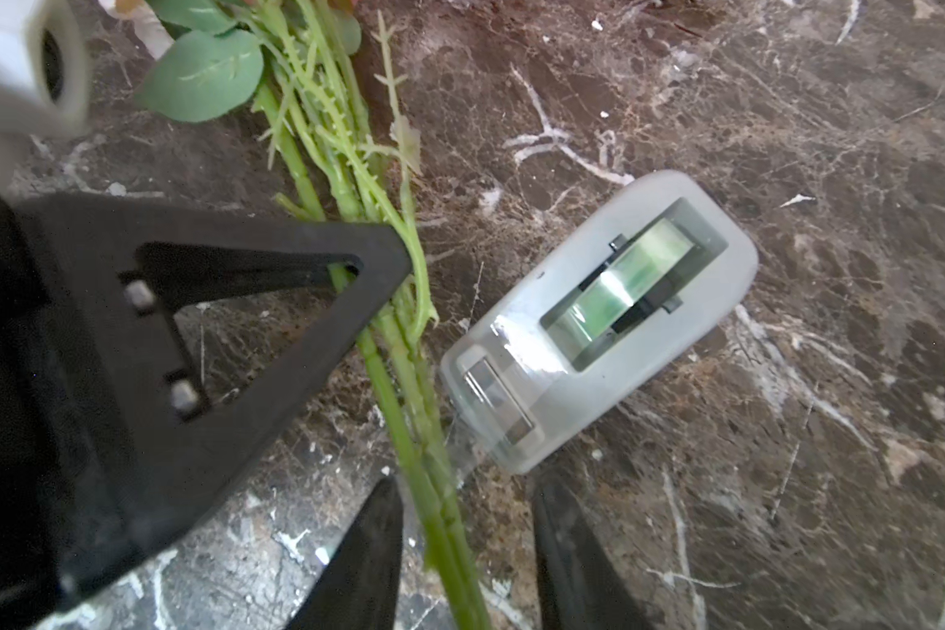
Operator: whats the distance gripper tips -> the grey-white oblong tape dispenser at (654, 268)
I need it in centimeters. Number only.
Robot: 8.2
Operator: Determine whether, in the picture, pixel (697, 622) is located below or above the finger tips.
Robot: below
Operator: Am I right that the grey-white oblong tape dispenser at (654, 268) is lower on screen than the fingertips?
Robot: no
